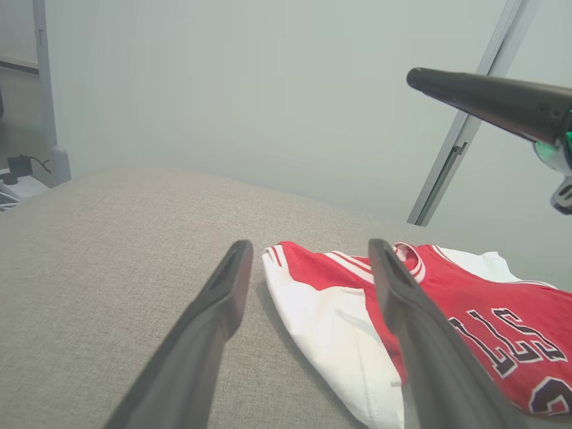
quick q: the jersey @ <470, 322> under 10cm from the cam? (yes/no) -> No.
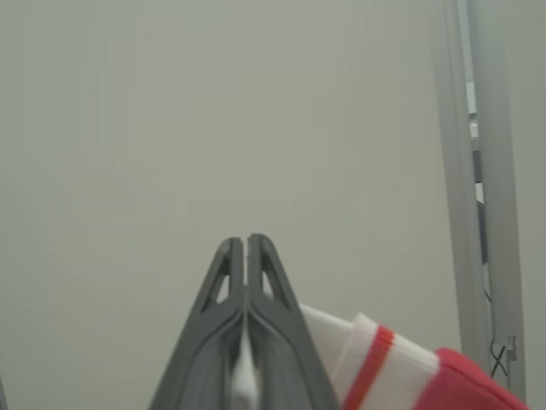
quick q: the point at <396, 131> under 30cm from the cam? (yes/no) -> No.
